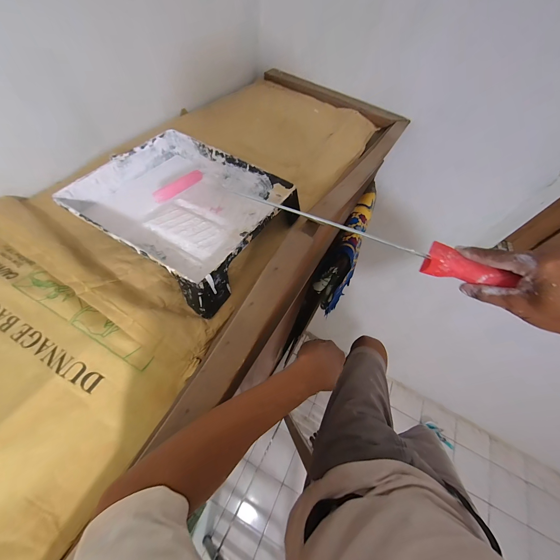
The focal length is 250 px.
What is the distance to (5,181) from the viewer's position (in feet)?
1.594

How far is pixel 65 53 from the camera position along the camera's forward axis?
0.498m

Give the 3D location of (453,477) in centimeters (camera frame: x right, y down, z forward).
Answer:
(36.8, 42.1, 52.6)

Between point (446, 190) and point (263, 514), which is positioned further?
point (263, 514)

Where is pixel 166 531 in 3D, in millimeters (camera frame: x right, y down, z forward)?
(-83, 183, 180)

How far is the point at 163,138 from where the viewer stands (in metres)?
0.563

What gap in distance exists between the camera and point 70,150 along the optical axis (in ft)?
1.821

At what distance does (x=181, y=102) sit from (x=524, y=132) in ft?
3.601

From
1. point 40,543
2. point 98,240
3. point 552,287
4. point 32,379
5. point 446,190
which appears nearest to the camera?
point 552,287

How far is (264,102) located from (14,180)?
681 millimetres

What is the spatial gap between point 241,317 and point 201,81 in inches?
31.19

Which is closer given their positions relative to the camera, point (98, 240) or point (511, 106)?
point (98, 240)

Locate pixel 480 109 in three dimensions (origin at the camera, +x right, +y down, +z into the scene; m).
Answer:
(0.728, -0.619, 0.897)

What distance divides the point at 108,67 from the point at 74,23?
0.076 metres

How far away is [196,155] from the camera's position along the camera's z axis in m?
0.584

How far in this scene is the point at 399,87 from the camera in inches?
40.59

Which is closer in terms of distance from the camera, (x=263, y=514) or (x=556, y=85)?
(x=556, y=85)

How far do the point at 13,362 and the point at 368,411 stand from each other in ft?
1.913

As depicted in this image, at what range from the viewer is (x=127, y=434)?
0.321m

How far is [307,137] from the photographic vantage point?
71.3cm

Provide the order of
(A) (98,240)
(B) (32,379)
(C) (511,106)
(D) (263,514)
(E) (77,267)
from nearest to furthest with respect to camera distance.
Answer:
(B) (32,379) < (E) (77,267) < (A) (98,240) < (C) (511,106) < (D) (263,514)

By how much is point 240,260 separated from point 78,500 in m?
0.384

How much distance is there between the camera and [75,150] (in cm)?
56.3
